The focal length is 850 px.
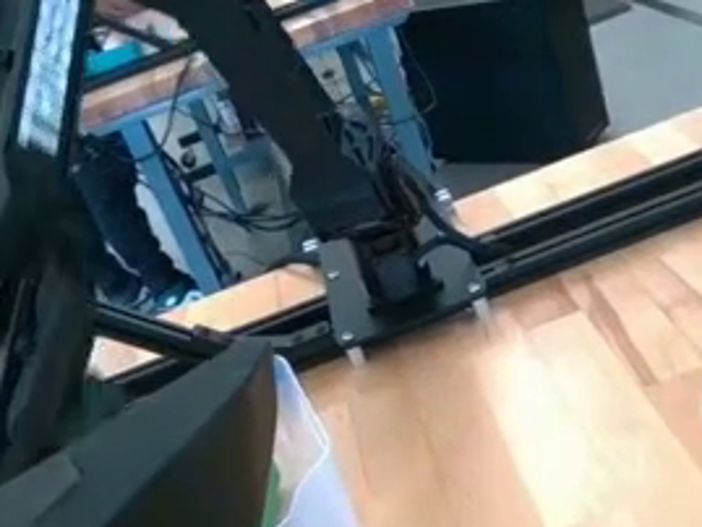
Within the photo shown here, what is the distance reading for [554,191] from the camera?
0.753 metres

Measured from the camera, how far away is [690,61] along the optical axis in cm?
292.0

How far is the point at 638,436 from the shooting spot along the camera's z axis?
1.596 feet

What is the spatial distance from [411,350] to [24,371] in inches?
15.17

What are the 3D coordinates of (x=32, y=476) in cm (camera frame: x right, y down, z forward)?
(-2.6, 1.8, 7.2)

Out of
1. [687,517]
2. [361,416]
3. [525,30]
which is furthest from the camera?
[525,30]

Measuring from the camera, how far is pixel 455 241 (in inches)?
26.74

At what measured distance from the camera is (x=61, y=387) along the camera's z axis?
0.293m

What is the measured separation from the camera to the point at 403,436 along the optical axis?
0.561 m

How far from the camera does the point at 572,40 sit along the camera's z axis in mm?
2433

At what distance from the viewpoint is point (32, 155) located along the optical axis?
1.015ft

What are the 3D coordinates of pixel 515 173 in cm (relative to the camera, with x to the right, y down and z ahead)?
(51.0, -27.8, 256.2)

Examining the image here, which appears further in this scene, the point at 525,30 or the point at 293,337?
the point at 525,30

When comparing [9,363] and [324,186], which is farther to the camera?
[324,186]

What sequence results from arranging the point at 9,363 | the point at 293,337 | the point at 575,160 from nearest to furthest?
the point at 9,363
the point at 293,337
the point at 575,160

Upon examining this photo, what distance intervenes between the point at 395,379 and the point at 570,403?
0.137 metres

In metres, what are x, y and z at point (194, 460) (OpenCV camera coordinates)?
(-0.015, 0.019, 0.081)

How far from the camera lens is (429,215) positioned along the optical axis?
659mm

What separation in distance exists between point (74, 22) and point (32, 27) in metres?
0.028

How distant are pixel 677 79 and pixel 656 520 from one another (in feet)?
8.865

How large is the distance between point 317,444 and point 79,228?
0.970 ft

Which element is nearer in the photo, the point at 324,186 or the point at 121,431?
the point at 121,431

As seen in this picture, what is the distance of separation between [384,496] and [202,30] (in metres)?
0.303
